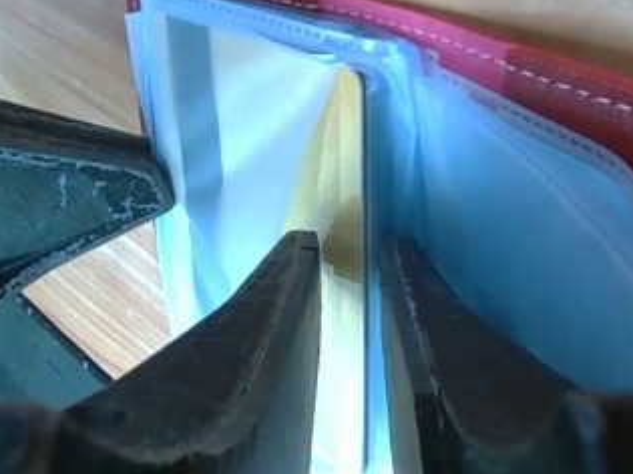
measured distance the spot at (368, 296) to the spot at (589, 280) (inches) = 1.9
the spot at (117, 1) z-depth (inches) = 7.6
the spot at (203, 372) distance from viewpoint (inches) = 3.5
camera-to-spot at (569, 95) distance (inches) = 4.4
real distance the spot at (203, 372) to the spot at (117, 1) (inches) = 5.1
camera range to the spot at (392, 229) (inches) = 5.6
